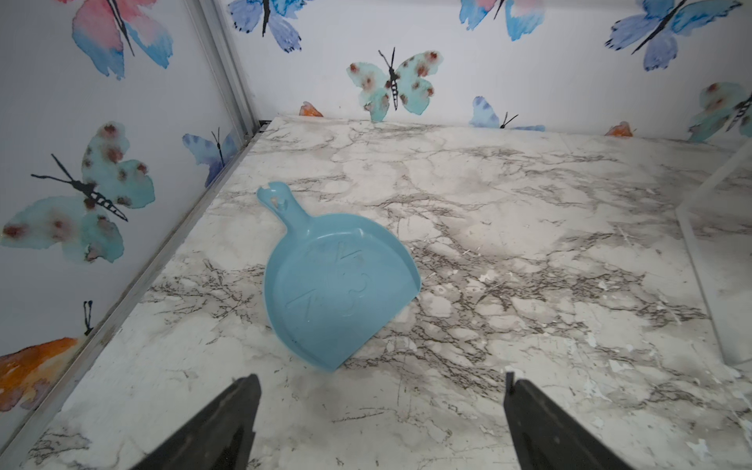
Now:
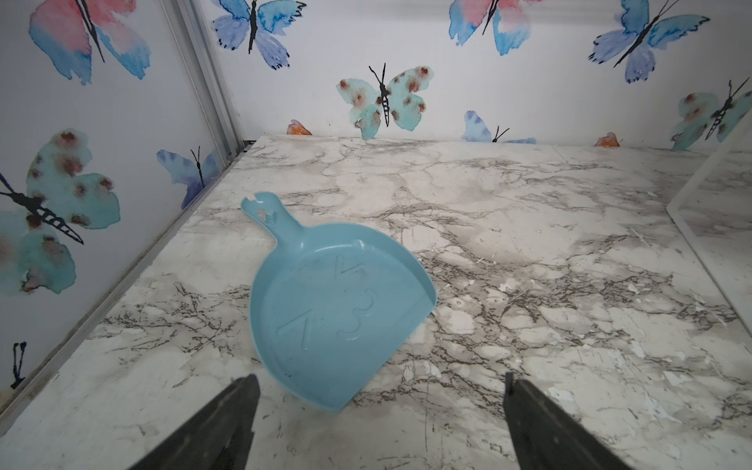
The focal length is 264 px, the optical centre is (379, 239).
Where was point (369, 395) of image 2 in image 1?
[357, 361]
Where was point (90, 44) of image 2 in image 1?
[121, 40]
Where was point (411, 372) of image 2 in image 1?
[392, 345]
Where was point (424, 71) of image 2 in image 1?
[433, 55]
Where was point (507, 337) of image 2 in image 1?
[478, 322]
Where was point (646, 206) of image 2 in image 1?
[640, 204]
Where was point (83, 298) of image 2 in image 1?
[130, 266]
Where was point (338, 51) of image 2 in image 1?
[348, 34]
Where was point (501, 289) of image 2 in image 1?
[480, 280]
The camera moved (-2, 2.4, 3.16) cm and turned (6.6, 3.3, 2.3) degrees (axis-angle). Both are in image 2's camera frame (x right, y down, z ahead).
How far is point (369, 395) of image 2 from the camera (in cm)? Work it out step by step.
In image 1: (357, 361)
Lens distortion: small, but non-square pixels can throw off triangulation
Depth by eye ≈ 17.5 cm
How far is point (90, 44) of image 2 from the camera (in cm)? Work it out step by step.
In image 1: (121, 40)
Lens distortion: small, but non-square pixels can throw off triangulation
Depth by eye ≈ 28.1 cm
